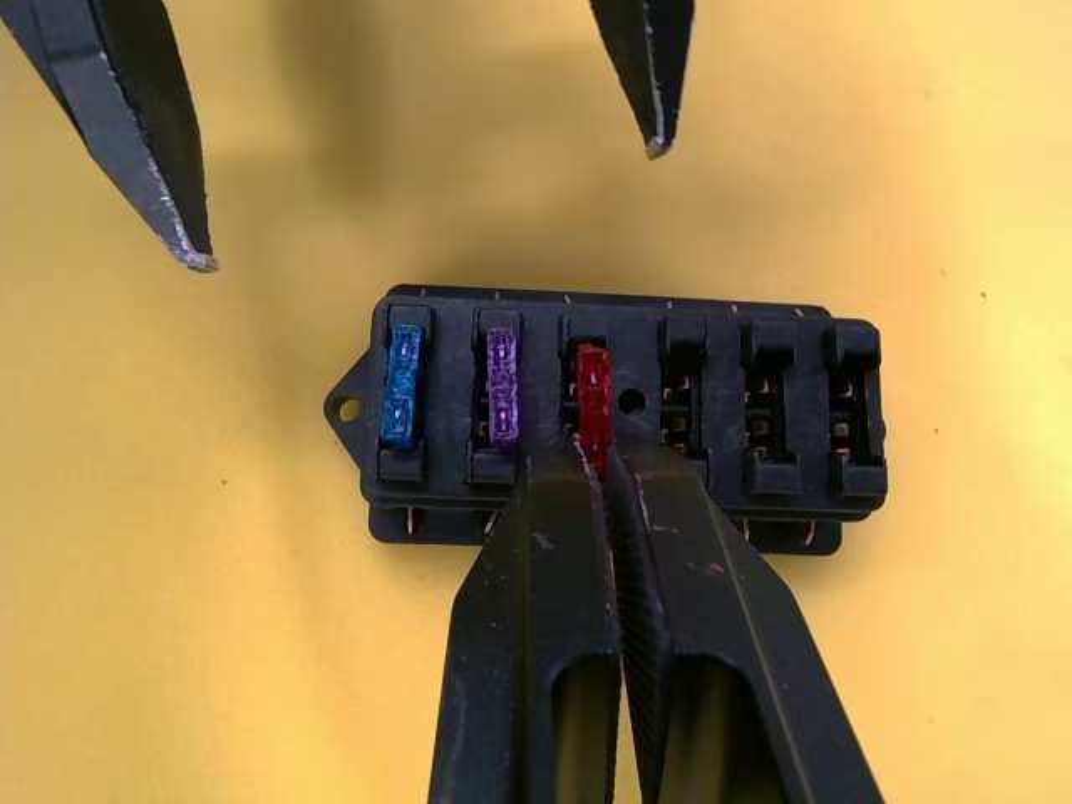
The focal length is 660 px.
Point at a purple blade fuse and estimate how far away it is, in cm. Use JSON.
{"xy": [499, 389], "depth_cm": 11.1}
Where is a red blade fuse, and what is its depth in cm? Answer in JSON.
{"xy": [588, 389], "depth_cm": 11.1}
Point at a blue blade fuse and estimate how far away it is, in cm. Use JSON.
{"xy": [401, 389], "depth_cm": 10.8}
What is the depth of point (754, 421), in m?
0.12
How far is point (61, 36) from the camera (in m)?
0.09
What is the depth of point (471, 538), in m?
0.12
